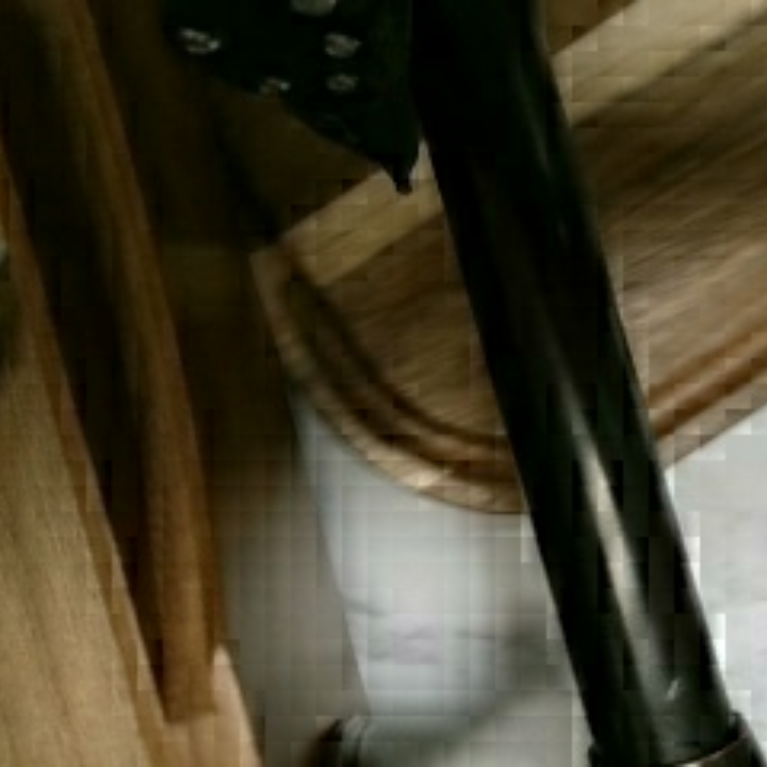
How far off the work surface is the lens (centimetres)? 22.6
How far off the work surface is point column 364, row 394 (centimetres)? 1.6
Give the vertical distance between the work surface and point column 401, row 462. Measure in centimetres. 1.7
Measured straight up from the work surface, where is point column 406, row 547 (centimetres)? 0.0
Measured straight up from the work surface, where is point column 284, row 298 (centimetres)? 1.5
